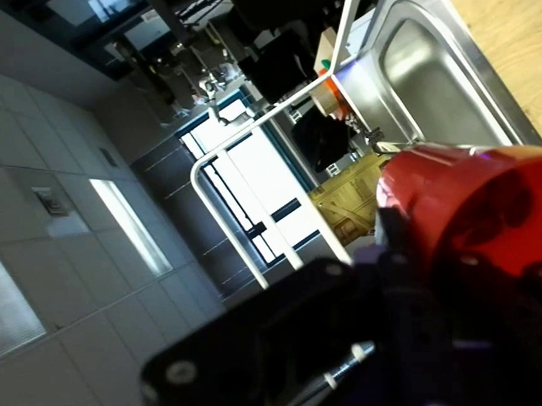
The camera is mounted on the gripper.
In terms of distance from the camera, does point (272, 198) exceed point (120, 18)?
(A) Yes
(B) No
(A)
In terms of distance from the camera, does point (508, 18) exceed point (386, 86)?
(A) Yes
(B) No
(B)
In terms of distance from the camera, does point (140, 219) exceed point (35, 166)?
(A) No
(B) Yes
(B)
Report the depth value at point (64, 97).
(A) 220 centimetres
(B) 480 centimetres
(B)
